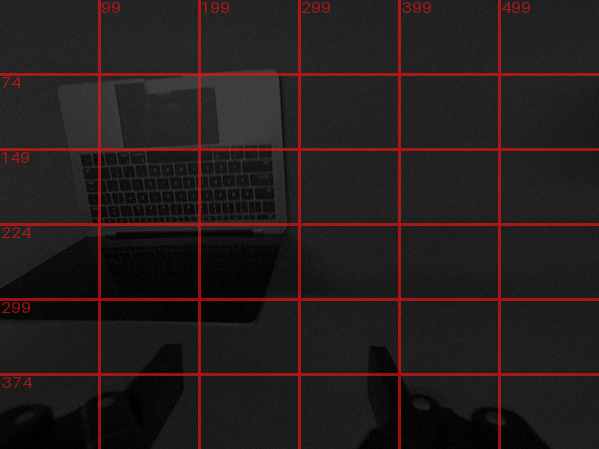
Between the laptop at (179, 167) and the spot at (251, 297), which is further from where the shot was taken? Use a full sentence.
Between the laptop at (179, 167) and the spot at (251, 297), the one that lies farther from the camera is the laptop at (179, 167).
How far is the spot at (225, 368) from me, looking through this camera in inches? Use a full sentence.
The camera is separated from the spot at (225, 368) by 22.6 inches.
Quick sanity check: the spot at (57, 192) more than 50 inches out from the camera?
No.
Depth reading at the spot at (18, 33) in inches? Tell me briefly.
The spot at (18, 33) sits 19.1 inches from the camera.
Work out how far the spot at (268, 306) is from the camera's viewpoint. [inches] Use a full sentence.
In camera coordinates, the spot at (268, 306) has a depth of 21.3 inches.
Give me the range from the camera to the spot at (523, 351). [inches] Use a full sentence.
From where the picture was taken, the spot at (523, 351) is about 20.4 inches away.
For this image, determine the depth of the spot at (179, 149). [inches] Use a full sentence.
The camera is separated from the spot at (179, 149) by 19.3 inches.
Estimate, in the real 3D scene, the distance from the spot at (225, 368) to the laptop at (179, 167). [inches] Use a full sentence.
The distance from the spot at (225, 368) to the laptop at (179, 167) is 12.6 inches.
